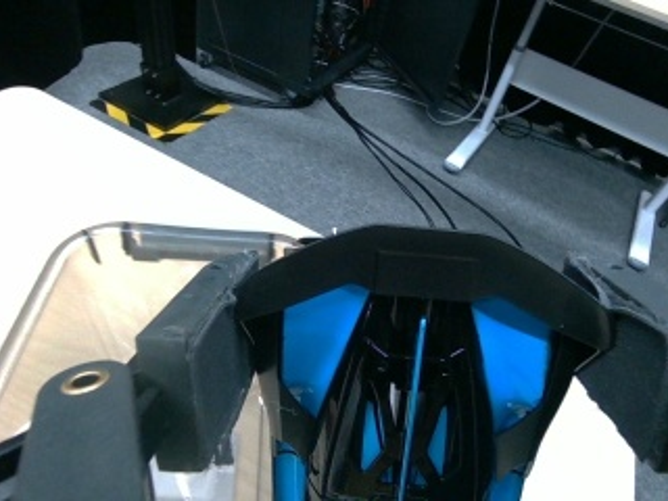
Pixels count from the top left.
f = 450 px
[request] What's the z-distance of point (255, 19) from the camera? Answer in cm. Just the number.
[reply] 164.2
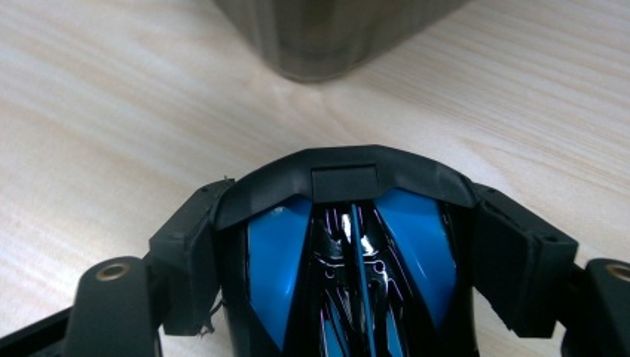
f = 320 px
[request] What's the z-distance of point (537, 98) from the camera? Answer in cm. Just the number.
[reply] 15.4
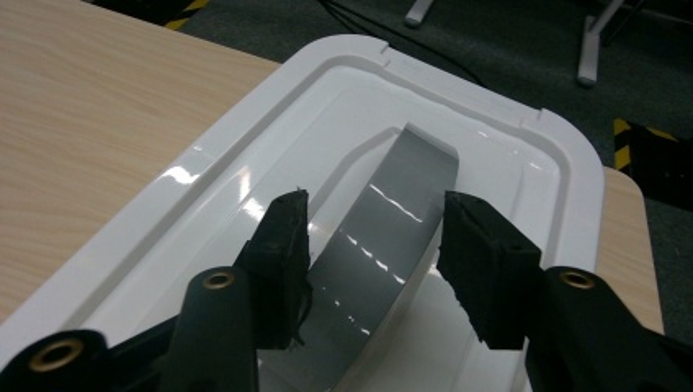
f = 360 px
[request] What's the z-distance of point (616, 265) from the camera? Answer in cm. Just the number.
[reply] 29.5
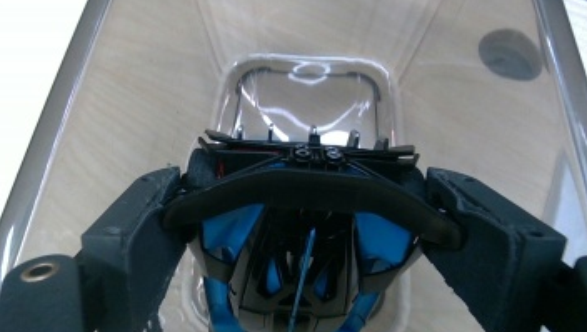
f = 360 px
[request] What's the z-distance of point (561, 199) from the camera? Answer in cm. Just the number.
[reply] 23.0
